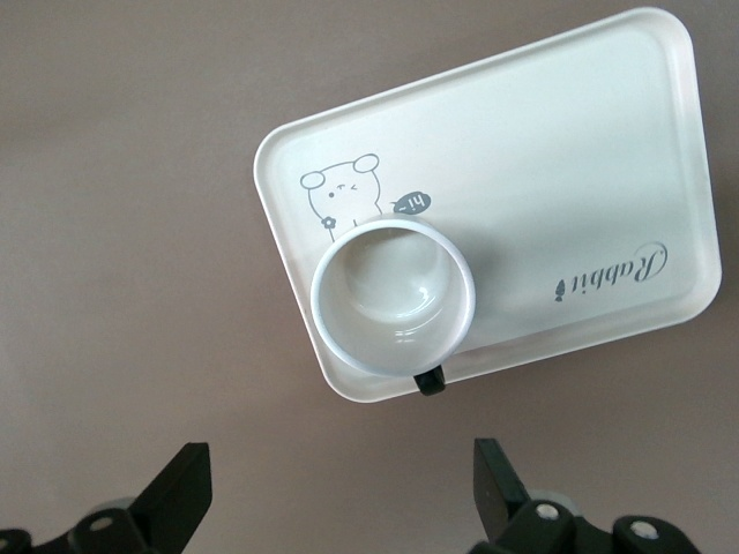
Query: How far away along the pointing direction is the tray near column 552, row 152 from the gripper fingertips (centimeters)?
Result: About 16.5 cm
Query: Give me the fingertip distance to the cup. (in centimeters)
Result: About 18.9 cm
Query: How far must the arm move sideways so the gripper is aligned with the tray (centimeters)?
Result: Right by 13.7 cm
Query: State the up/down offset of the tray from the gripper's pointing line in the gripper's own frame. (in centimeters)
Result: Up by 14.0 cm
